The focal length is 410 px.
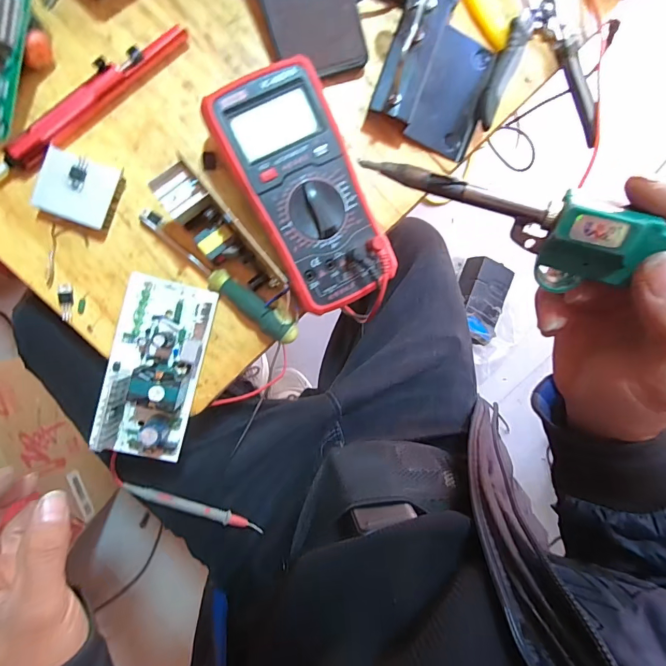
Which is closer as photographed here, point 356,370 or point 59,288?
point 59,288

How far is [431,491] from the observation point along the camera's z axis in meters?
0.400

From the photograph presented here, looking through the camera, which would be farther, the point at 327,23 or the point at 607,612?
the point at 327,23

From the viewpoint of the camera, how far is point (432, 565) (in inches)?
12.19

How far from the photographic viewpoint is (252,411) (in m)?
0.454

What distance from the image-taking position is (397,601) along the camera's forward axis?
0.298 meters

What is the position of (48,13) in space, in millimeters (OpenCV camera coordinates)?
(-226, -254, 322)

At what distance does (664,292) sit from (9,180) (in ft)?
1.436

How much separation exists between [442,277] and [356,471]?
1.017 feet

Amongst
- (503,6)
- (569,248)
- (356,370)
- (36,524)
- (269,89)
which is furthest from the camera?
(356,370)

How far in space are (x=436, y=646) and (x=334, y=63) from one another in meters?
0.442

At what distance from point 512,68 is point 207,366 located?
376 millimetres

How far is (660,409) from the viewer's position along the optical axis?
19.1 centimetres

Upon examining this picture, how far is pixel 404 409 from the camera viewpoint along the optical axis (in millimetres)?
515

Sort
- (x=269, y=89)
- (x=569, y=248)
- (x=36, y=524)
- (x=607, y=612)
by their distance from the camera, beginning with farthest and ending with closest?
(x=269, y=89) → (x=36, y=524) → (x=607, y=612) → (x=569, y=248)

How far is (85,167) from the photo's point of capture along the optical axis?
0.314m

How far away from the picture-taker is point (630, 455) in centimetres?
24.1

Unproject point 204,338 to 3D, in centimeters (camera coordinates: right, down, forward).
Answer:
(-10.9, 0.5, 34.6)

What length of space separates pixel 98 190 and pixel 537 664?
428mm

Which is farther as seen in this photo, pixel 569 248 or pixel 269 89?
pixel 269 89

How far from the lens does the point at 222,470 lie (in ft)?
1.408

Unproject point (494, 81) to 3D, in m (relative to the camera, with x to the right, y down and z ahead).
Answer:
(0.143, -0.222, 0.358)

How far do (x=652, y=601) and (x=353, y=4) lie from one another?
1.512 feet
